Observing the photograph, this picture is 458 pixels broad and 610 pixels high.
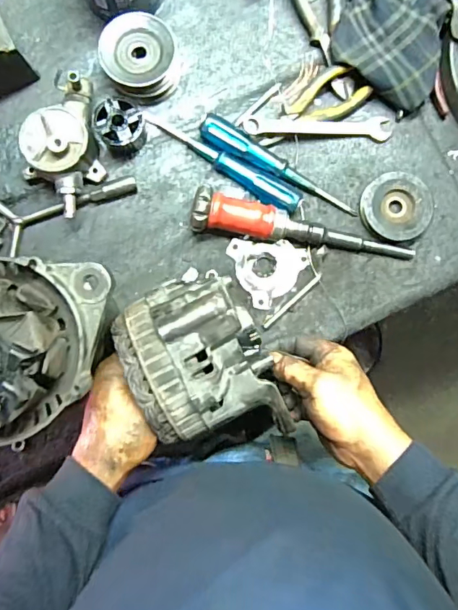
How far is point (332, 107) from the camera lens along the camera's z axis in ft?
1.670

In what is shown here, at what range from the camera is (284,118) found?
50.6 cm

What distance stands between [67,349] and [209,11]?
0.408m

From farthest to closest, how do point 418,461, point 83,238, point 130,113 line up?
point 83,238 → point 130,113 → point 418,461

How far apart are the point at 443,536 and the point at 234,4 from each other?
1.822 feet

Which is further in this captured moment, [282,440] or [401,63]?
[282,440]

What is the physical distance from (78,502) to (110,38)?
439 millimetres

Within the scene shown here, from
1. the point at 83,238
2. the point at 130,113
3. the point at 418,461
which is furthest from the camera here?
the point at 83,238

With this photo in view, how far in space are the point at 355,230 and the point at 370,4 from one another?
248 millimetres

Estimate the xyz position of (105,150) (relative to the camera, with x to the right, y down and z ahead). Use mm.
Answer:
(-138, -176, 512)

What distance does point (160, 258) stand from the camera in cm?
52.7

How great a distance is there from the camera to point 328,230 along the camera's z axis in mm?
520

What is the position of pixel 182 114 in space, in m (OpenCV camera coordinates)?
(-0.053, -0.221, 0.515)

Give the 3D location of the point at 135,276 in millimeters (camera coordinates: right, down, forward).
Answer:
(-102, -37, 527)

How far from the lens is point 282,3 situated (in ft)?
1.679

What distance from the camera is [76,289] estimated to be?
37.0 centimetres

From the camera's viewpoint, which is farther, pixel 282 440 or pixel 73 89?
pixel 282 440

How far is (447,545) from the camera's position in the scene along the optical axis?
0.373 metres

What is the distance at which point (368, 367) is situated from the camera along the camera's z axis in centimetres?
124.5

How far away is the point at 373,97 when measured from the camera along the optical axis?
1.682 ft

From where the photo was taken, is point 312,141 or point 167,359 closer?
point 167,359

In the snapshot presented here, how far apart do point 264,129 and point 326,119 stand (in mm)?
74

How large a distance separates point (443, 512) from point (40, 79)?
0.563 m
